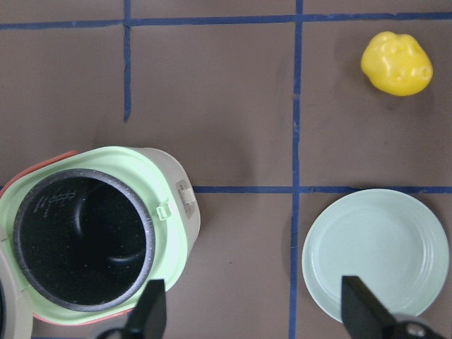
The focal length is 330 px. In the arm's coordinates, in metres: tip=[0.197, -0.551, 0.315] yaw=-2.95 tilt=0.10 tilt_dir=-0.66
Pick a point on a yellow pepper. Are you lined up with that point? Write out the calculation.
Yellow pepper: at (396, 63)
Where the gripper would land: (250, 204)
Gap right in the image ≈ 0.187 m
Gap up in the image ≈ 0.186 m
Image right, in the arm's axes = (cos(yaw), sin(yaw)) = (cos(-2.95), sin(-2.95)) = (-0.982, -0.190)
Image up, in the arm's axes = (-sin(yaw), cos(yaw)) = (0.190, -0.982)
Move = gap right × image right + gap up × image up = 0.187 × (-0.982, -0.190) + 0.186 × (0.190, -0.982) = (-0.148, -0.218) m
Goal = tip + move = (0.197, -0.551) + (-0.148, -0.218) = (0.049, -0.769) m
Length of the move = √((-0.148)² + (-0.218)²) = 0.263 m
Lined up (within 0.02 m)? 0.263 ≥ 0.02, so no
